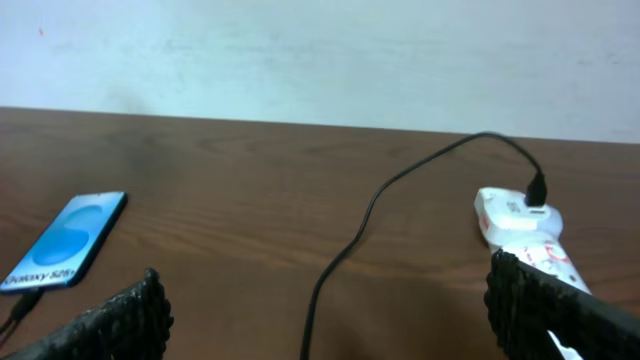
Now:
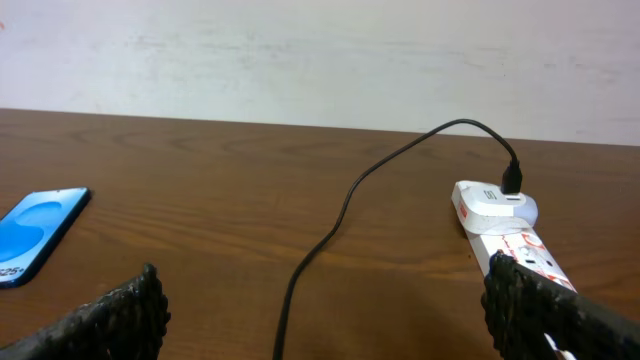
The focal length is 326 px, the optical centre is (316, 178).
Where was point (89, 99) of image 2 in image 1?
[121, 100]
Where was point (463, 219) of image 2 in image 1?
[485, 230]
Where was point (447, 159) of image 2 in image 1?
[471, 161]
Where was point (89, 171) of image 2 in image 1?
[125, 173]
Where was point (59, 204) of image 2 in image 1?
[100, 208]
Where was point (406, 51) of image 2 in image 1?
[431, 50]
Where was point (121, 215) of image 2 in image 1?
[156, 219]
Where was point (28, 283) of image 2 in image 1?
[78, 284]
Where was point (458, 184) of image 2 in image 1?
[481, 192]
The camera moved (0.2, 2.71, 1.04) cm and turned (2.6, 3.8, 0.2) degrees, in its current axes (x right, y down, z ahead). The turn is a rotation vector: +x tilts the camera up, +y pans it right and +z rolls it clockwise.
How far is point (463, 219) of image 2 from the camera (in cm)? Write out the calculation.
Match in image 1: (485, 230)
Lens distortion: small
Corrected for the turn = (485, 230) rotated by (-2.6, -3.8, -0.2) degrees = (460, 243)
Shift in y = 243 - 219 = 24 px
Pixels from centre = 243 - 178 = 65 px
Depth = (focal length · move down - pixels from centre · move ahead) / shift = (326 · 2.71 - 65 · 1.04) / 24 = (883.46 - 67.6) / 24 = 815.86 / 24 = 34.0 cm
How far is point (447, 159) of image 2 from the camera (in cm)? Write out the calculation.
Match in image 1: (471, 161)
Lens distortion: small
Corrected for the turn = (471, 161) rotated by (-2.6, -3.8, -0.2) degrees = (445, 176)
Shift in y = 176 - 159 = 17 px
Pixels from centre = 176 - 178 = -2 px
Depth = (focal length · move down - pixels from centre · move ahead) / shift = (326 · 2.71 - (-2) · 1.04) / 17 = (883.46 - (-2.08)) / 17 = 885.54 / 17 = 52.1 cm
